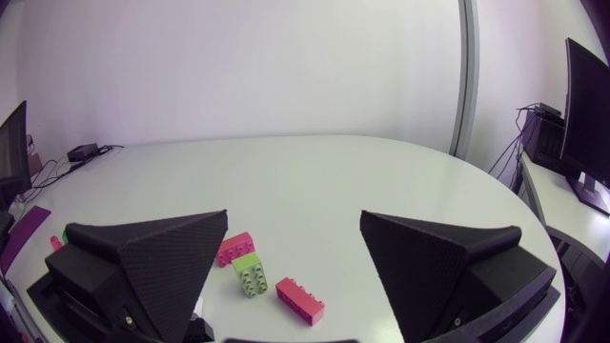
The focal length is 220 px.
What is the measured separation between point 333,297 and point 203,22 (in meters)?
0.889

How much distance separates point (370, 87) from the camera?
74.3 centimetres

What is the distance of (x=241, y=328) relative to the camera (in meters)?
0.195

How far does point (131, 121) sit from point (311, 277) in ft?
3.371

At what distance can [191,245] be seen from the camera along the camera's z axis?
72mm

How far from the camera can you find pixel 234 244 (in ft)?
0.950

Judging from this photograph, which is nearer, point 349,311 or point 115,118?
point 349,311

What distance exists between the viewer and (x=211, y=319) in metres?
0.201

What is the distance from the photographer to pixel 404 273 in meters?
0.068

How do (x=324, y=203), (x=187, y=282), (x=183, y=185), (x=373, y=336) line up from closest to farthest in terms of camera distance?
(x=187, y=282)
(x=373, y=336)
(x=324, y=203)
(x=183, y=185)

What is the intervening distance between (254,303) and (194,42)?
0.835 metres

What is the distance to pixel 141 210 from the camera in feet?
1.319

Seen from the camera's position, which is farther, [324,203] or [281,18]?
[281,18]

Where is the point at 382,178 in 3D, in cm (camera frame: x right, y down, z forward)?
(20.8, 4.4, 49.8)

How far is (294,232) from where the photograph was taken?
0.351 metres

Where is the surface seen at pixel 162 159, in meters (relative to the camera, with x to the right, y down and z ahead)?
(-0.478, -0.003, 0.668)

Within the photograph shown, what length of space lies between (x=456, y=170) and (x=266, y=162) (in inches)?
21.94

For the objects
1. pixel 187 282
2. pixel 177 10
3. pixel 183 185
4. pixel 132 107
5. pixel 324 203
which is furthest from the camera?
pixel 132 107

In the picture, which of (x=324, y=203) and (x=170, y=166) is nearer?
(x=324, y=203)

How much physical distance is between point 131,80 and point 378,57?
3.430 ft

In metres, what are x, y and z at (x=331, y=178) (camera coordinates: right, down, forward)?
(0.082, 0.043, 0.512)

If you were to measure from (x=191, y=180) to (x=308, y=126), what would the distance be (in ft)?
1.541

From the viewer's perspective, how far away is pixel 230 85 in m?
0.747
